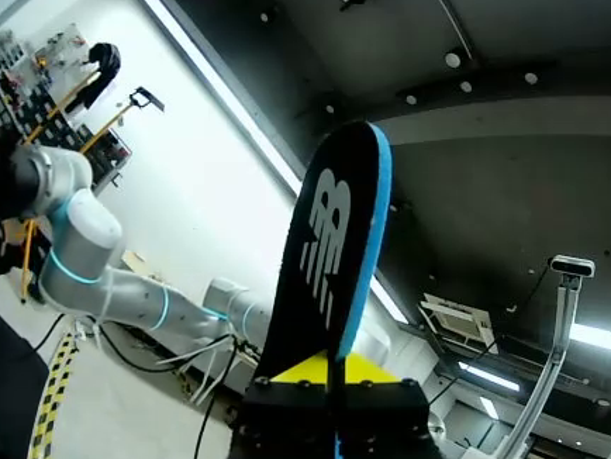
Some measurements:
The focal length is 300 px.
Input: Estimate the camera's range to the point at <306, 27>.
Output: approx. 2.50m
Input: Estimate the camera's range to the point at <241, 169>.
Output: approx. 3.18m
Input: Estimate the camera's range to the point at <541, 51>.
Output: approx. 1.17m
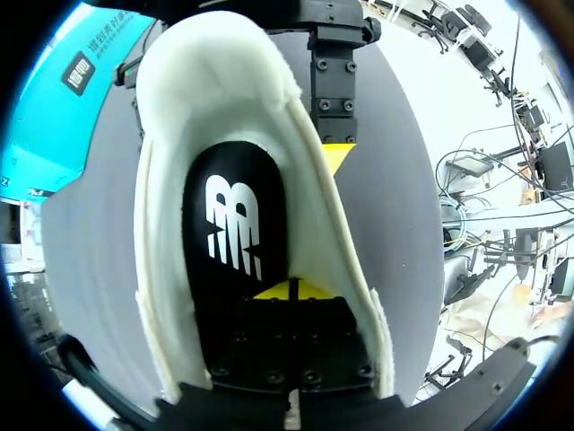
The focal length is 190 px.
Input: Estimate the camera's range to the point at <247, 230>.
Output: approx. 0.11m
Input: Estimate the camera's range to the point at <230, 267>.
Output: approx. 0.11m
Input: Estimate the camera's range to the point at <447, 260>.
Output: approx. 0.65m
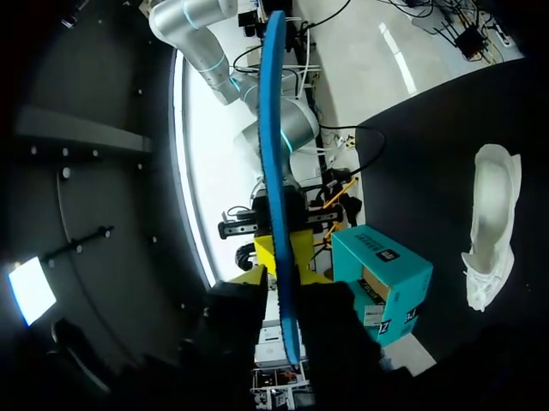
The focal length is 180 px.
Input: Estimate the camera's range to the point at <129, 208>.
Output: approx. 2.15m
Input: Estimate the camera's range to the point at <434, 190>.
Output: approx. 0.31m
Input: Estimate the camera's range to the point at <352, 139>.
Output: approx. 2.06m
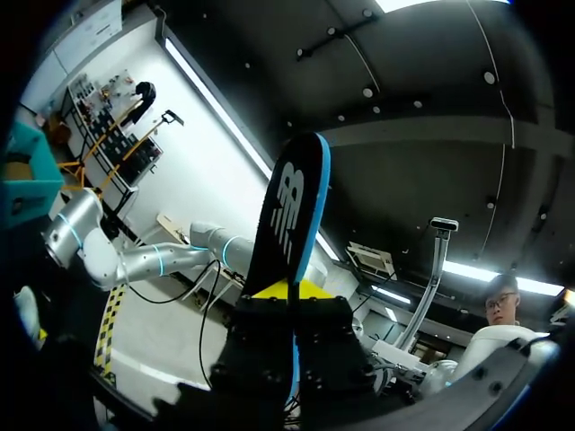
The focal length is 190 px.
Input: Estimate the camera's range to the point at <365, 151>.
Output: approx. 2.51m
Input: Estimate the camera's range to the point at <244, 86>.
Output: approx. 2.56m
Input: Estimate the camera's range to the point at <340, 73>.
Output: approx. 1.72m
